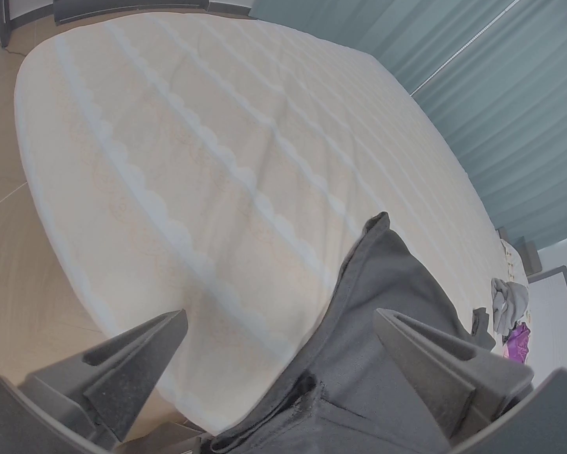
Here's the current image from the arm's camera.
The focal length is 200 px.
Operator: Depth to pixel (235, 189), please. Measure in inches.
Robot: 6.7
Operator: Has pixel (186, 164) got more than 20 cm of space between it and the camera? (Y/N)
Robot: N.
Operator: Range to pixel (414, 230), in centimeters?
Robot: 30.5
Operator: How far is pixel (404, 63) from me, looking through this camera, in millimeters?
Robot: 1044
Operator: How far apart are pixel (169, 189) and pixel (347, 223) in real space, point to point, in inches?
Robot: 7.2
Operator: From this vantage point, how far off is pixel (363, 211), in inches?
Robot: 9.8
